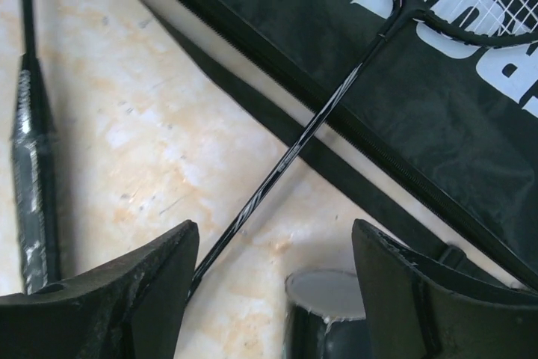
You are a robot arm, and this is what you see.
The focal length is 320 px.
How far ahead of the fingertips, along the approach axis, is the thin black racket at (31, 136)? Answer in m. I'd say 0.063 metres.
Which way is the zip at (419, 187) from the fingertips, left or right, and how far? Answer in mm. Probably 101 millimetres to the right.
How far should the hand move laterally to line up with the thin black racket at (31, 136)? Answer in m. About 0.146 metres to the left.
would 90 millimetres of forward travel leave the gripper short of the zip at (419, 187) No.
